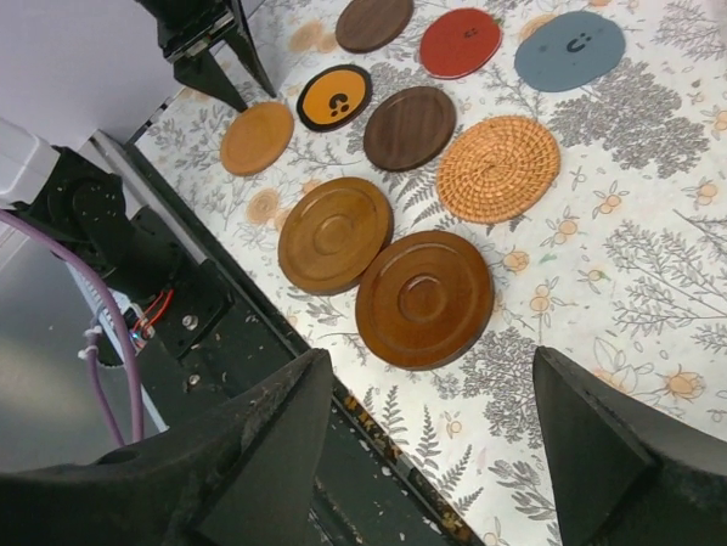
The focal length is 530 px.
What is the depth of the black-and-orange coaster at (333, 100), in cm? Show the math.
Actual span ≈ 8.1 cm
Edges: (306, 126), (362, 69)
Span in the image = √((362 − 306)² + (126 − 69)²) = 80 px
Depth = focal length × actual span / span in the image = 530 × 8.1 / 80 = 53.7 cm
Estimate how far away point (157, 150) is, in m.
0.62
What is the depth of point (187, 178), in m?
0.58
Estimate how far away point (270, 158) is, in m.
0.53
